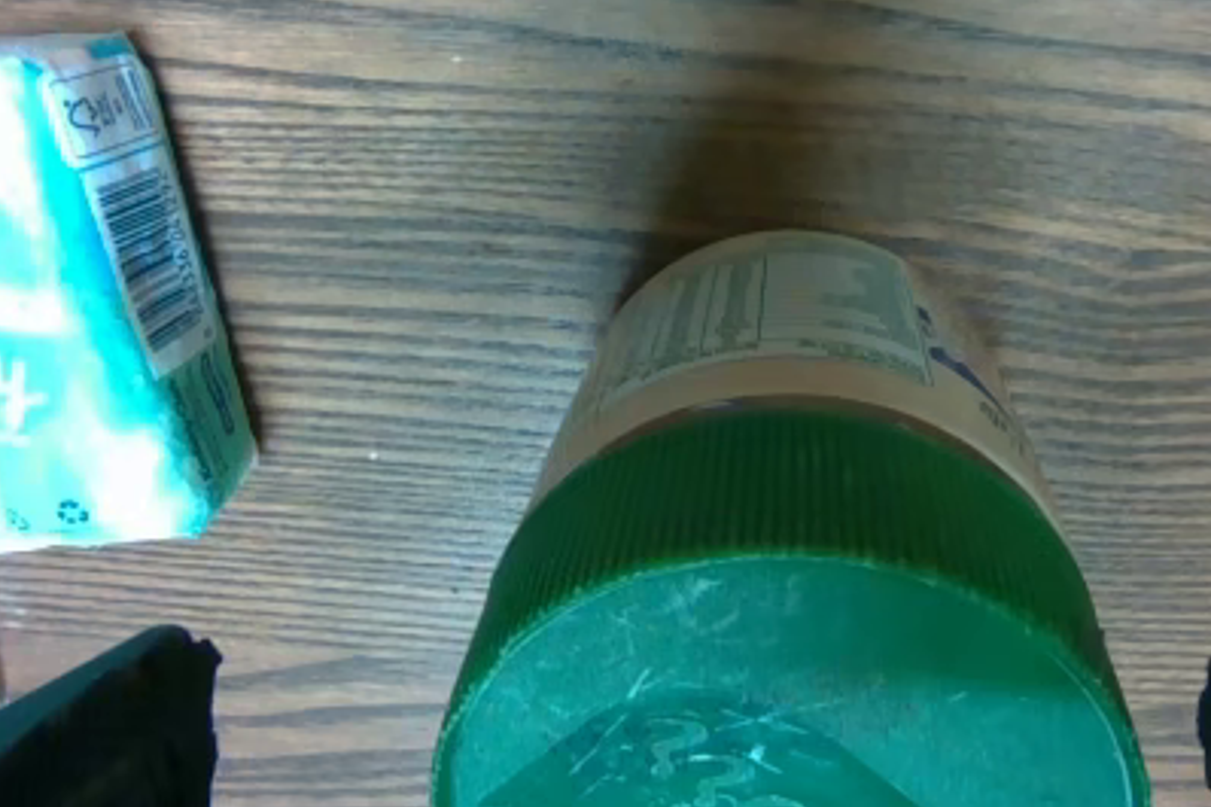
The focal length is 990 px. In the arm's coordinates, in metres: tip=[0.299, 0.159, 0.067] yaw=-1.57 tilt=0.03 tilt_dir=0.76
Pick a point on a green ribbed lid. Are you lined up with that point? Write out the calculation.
Green ribbed lid: pixel (786, 680)
Spot straight below the gripper: (731, 683)
Offset right in the image ≈ 0.005 m
Offset up in the image ≈ 0.012 m
Image right, in the arm's axes = (cos(yaw), sin(yaw)) = (cos(-1.57), sin(-1.57)) = (0.001, -1.000)
Image up, in the arm's axes = (-sin(yaw), cos(yaw)) = (1.000, 0.001)
Move = offset right × image right + offset up × image up = 0.005 × (0.001, -1.000) + 0.012 × (1.000, 0.001) = (0.012, -0.005) m
New position = tip + move = (0.299, 0.159) + (0.012, -0.005) = (0.311, 0.154) m
Length of the move = √(0.012² + (-0.005)²) = 0.013 m
Lined up (within 0.02 m)? 0.013 < 0.02, so yes
